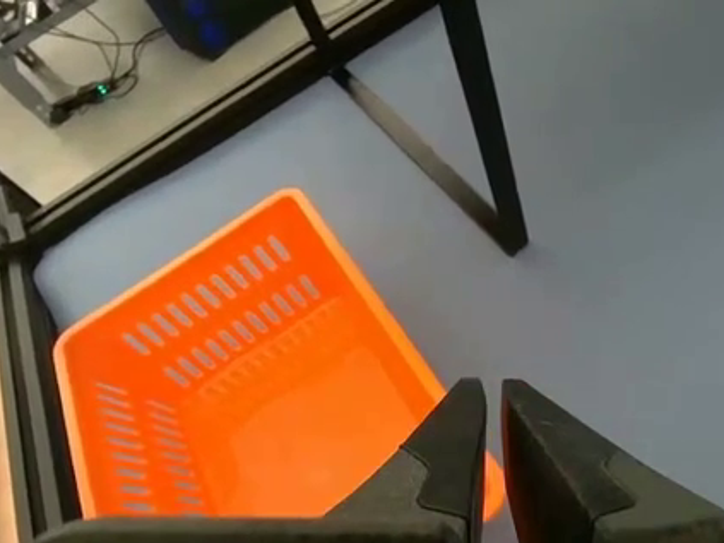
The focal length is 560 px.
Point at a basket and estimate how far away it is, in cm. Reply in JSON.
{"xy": [250, 386], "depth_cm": 24.6}
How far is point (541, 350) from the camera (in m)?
0.22
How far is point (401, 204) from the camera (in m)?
0.28
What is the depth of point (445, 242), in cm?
26.3
